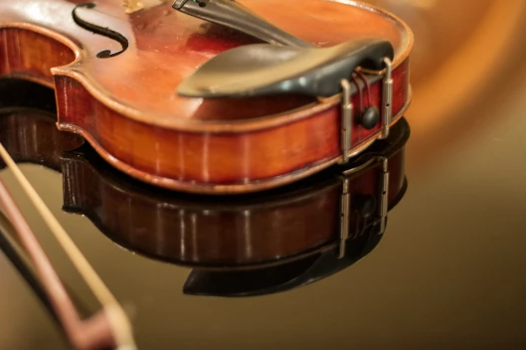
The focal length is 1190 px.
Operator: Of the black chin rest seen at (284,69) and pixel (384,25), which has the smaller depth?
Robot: the black chin rest seen at (284,69)
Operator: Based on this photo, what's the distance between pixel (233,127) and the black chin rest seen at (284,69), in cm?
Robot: 3.9 cm
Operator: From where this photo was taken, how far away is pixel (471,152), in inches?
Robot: 25.3 in
